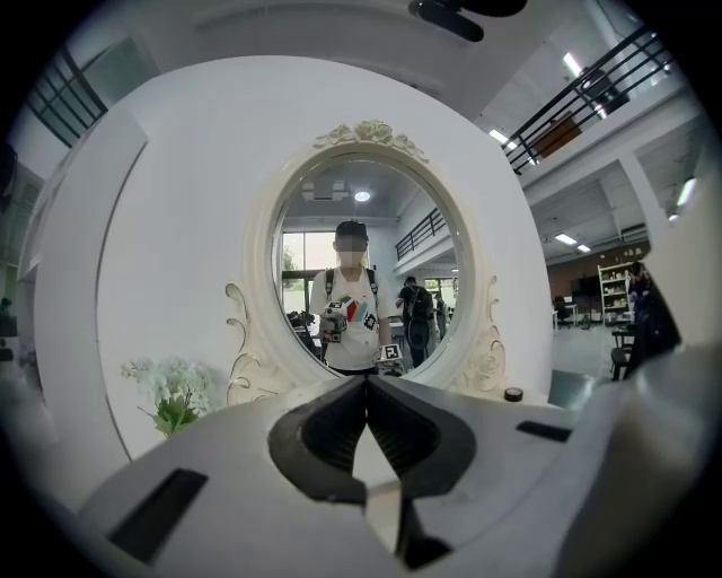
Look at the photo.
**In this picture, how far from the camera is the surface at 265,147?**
Looks like 31.4 centimeters.

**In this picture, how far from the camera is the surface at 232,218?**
Looks like 28.0 centimeters.

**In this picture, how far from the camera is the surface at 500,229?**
Looks like 44.5 centimeters.

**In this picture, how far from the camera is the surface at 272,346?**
Looks like 26.6 centimeters.

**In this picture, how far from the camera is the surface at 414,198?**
Looks like 43.8 centimeters.

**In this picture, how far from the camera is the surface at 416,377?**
Looks like 33.9 centimeters.

